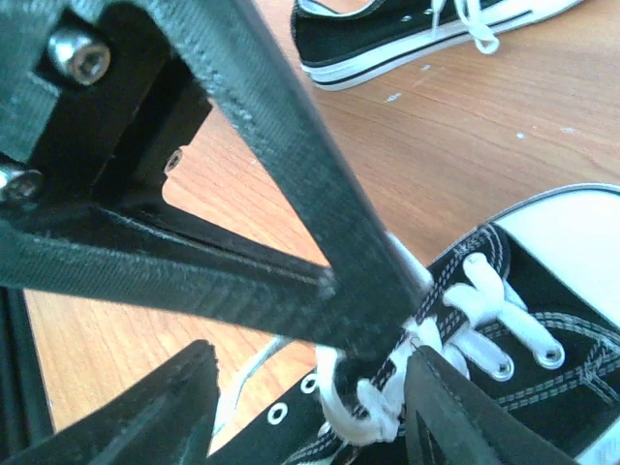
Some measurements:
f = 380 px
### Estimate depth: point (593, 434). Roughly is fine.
approx. 0.12 meters

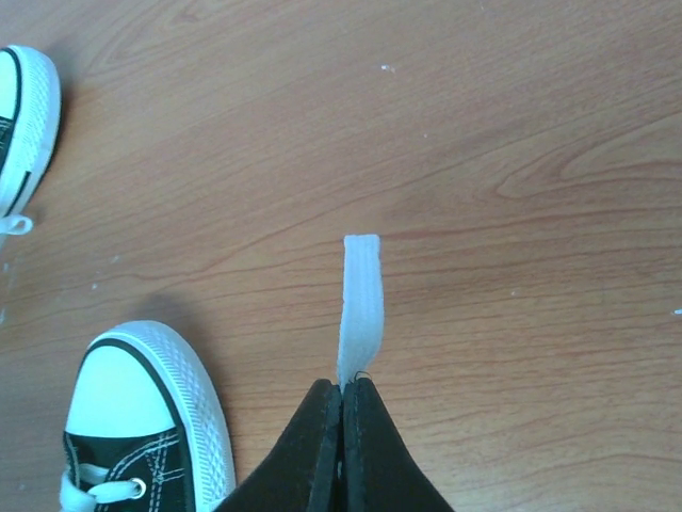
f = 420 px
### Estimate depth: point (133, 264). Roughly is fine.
approx. 0.27 meters

